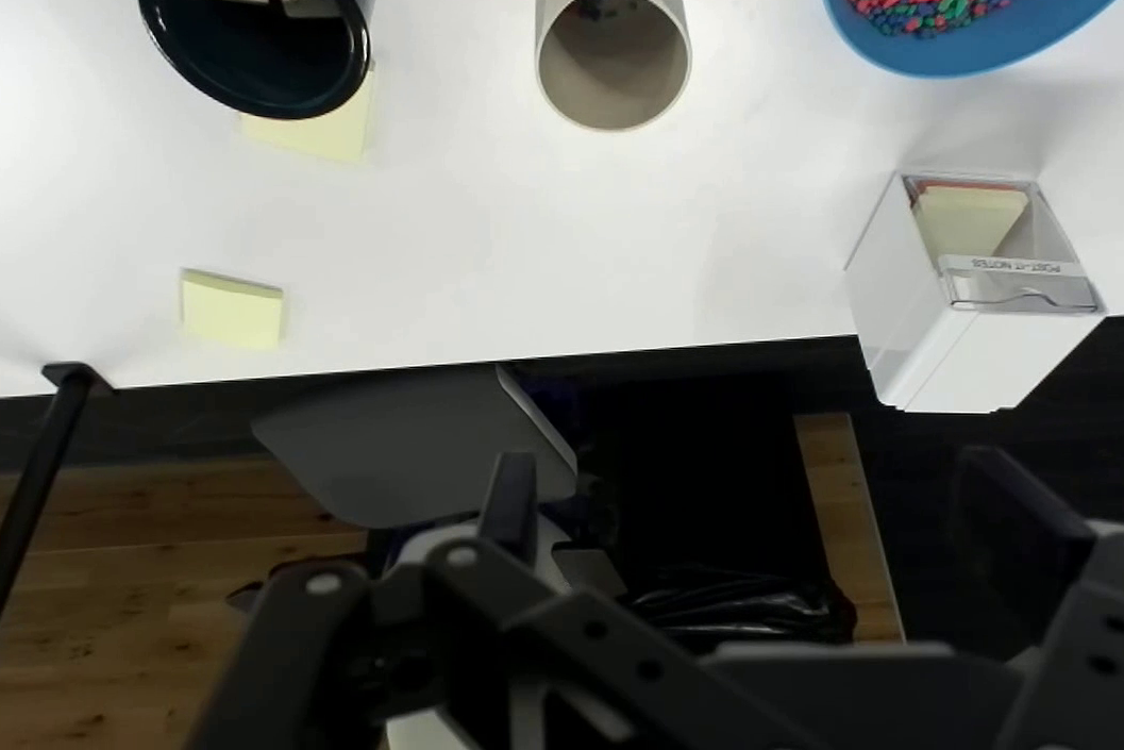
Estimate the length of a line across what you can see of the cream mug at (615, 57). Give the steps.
True size ≈ 8.4 cm
Endpoints: (537, 57), (690, 57)
Apparent size = 690 - 537 = 153 px
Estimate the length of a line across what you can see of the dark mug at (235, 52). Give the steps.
True size ≈ 10.4 cm
Endpoints: (162, 52), (370, 52)
Apparent size = 370 - 162 = 208 px
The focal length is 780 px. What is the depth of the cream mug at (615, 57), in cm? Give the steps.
Depth = focal length · true size / apparent size = 780 · 8.4 / 153 = 42.8 cm
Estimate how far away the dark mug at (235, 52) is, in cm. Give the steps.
Depth = focal length · true size / apparent size = 780 · 10.4 / 208 = 39.0 cm
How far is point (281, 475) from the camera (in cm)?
257.2
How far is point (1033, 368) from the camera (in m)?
0.557
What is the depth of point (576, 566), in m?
1.293
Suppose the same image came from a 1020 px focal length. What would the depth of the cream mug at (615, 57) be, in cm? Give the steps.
Depth = focal length · true size / apparent size = 1020 · 8.4 / 153 = 56.0 cm
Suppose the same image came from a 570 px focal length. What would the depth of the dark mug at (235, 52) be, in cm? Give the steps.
Depth = focal length · true size / apparent size = 570 · 10.4 / 208 = 28.5 cm
